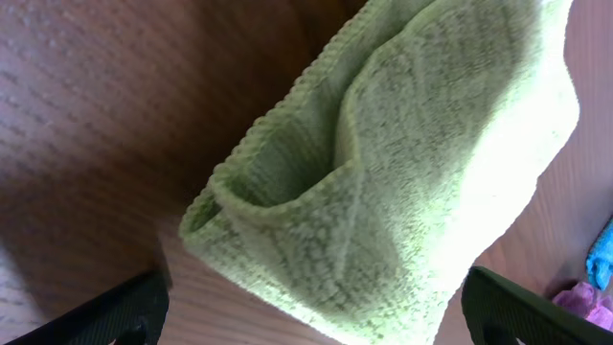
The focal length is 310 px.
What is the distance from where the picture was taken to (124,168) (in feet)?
0.265

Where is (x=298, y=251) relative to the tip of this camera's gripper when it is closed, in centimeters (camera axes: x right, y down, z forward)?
(-0.1, -1.7, -2.7)

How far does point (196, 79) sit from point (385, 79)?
0.171ft

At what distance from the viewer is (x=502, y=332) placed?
74mm

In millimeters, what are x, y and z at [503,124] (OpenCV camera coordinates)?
(82, -21, 131)

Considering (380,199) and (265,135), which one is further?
(380,199)

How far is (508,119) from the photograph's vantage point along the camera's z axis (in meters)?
0.130

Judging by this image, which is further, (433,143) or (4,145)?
(433,143)

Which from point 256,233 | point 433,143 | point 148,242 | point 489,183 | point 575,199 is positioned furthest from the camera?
point 575,199

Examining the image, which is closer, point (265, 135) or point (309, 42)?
point (265, 135)

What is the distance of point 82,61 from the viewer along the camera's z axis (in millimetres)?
68

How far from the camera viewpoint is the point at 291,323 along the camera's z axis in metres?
0.143

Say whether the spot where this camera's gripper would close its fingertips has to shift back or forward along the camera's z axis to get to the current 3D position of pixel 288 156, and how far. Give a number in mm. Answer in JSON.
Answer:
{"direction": "back", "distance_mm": 17}

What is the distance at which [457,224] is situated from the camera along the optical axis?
5.93 inches

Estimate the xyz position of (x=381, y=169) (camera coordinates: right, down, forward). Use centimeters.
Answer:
(2.4, -0.1, 10.4)

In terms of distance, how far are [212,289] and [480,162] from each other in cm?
12.3

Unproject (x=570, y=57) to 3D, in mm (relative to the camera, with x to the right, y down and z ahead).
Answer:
(159, -71, 188)

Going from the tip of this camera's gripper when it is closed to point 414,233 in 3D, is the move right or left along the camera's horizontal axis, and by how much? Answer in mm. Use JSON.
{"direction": "right", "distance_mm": 45}

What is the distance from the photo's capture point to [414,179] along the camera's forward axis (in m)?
0.116

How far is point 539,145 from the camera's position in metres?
0.158

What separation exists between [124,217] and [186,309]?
43 mm

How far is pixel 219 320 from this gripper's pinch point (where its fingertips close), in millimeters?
47

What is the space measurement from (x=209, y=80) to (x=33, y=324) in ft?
0.268

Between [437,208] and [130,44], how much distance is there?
4.86 inches

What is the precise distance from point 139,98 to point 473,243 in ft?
0.555

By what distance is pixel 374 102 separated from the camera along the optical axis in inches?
3.54

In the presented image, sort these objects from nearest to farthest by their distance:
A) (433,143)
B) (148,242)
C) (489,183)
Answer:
(148,242) → (433,143) → (489,183)
